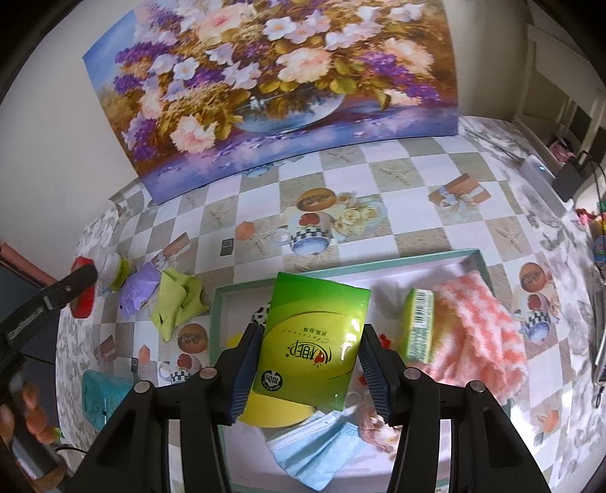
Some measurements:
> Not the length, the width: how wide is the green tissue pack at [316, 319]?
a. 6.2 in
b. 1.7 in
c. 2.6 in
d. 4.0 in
b
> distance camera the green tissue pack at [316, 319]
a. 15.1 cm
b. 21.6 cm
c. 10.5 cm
c
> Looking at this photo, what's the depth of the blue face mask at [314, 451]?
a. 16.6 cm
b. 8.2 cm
a
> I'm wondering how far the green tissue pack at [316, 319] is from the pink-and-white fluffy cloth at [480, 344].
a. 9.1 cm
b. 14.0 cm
b
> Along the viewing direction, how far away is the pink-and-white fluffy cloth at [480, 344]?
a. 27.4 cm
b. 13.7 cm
b
